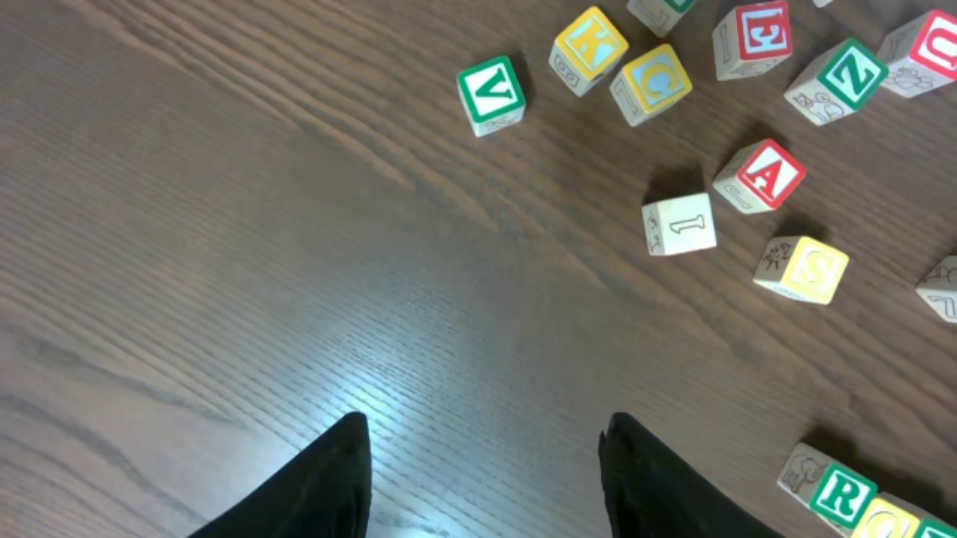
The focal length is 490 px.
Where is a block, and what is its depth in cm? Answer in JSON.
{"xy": [589, 47], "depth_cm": 26.3}
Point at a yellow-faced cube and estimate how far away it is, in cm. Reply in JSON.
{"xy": [802, 266], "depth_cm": 26.5}
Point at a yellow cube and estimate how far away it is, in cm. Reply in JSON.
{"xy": [888, 514], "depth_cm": 26.9}
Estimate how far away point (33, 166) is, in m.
0.299
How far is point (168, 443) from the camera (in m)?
0.304
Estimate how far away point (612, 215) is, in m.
0.296
